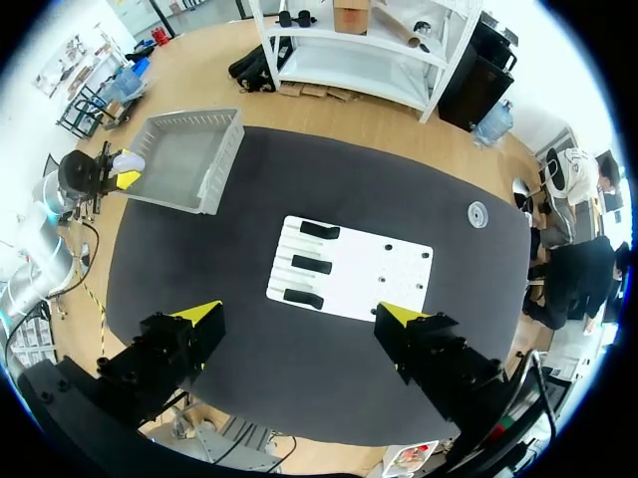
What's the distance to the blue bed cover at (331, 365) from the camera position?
This photo doesn't show any blue bed cover.

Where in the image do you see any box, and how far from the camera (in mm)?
(184, 160), 454 mm

